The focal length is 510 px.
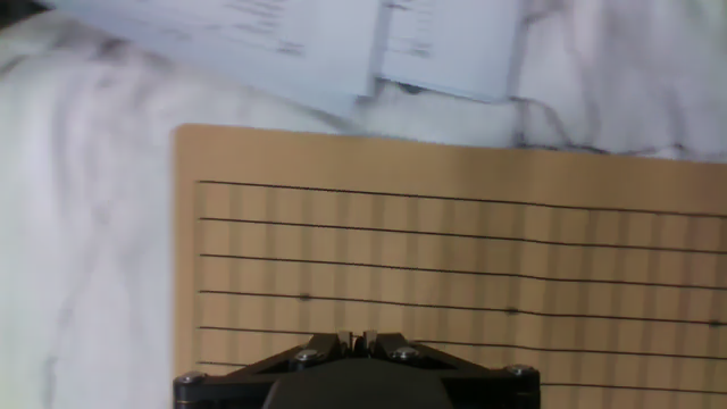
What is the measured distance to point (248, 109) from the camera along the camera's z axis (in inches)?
11.39

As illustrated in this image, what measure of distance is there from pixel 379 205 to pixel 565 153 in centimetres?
11.0

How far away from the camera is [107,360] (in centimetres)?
30.5

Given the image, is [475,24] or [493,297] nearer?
[475,24]

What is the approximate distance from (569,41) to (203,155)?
0.704ft

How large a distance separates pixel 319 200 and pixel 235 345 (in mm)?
100

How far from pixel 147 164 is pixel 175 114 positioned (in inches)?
1.30

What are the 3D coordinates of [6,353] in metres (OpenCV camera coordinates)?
(-0.214, 0.091, 0.304)

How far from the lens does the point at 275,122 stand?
0.953ft

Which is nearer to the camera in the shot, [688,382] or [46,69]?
[46,69]

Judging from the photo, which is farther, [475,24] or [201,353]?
[201,353]

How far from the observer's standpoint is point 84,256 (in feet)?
0.978

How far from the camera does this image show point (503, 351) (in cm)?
30.7

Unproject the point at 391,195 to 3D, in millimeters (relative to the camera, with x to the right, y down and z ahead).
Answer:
(14, -2, 296)

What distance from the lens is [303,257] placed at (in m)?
0.300

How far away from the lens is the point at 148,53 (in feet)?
0.935

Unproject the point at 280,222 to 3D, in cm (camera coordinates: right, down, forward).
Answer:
(-5.1, 1.3, 29.8)

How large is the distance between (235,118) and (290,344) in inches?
5.35

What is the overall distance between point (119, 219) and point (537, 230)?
242 mm

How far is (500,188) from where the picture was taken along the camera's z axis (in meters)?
0.296

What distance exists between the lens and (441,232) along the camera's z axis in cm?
29.9
